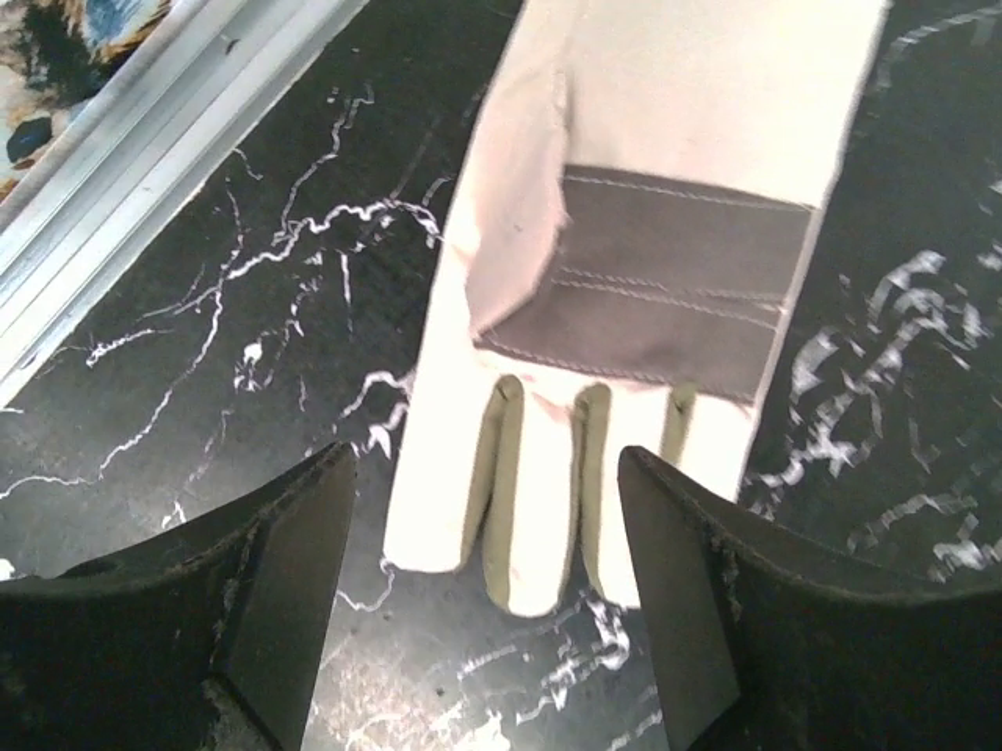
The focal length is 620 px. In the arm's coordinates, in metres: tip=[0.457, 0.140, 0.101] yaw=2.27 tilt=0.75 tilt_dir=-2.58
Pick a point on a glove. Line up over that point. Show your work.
Glove: at (655, 155)
Where the gripper would land: (462, 403)
Error right in the picture: about 0.068 m
Error up in the picture: about 0.089 m
Picture right, in the arm's axes = (cos(yaw), sin(yaw)) = (cos(2.27), sin(2.27)) = (-0.644, 0.765)
Picture up, in the arm's axes = (-sin(yaw), cos(yaw)) = (-0.765, -0.644)
Move = error right * picture right + error up * picture up = 0.068 * (-0.644, 0.765) + 0.089 * (-0.765, -0.644) = (-0.112, -0.005) m
Goal = tip + move = (0.457, 0.140) + (-0.112, -0.005) = (0.345, 0.135) m
Distance to move = sqrt((-0.112)^2 + (-0.005)^2) = 0.112 m
Lined up to begin with (within 0.02 m)? 0.112 >= 0.02, so no
